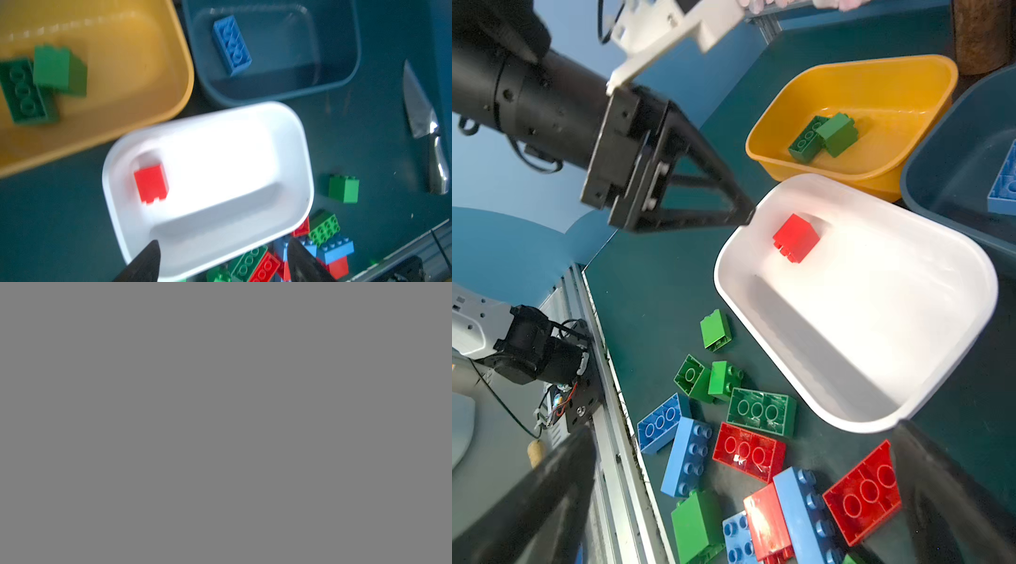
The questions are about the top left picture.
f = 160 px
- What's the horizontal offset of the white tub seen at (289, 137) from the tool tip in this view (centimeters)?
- 9.4 centimeters right
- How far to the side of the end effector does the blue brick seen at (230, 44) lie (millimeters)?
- 15 millimeters right
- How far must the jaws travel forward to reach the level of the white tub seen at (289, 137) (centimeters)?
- about 14.3 centimeters
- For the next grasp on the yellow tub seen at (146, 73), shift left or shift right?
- left
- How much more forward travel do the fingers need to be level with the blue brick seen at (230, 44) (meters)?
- about 0.208 meters
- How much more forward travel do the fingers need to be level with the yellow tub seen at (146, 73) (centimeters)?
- about 18.1 centimeters
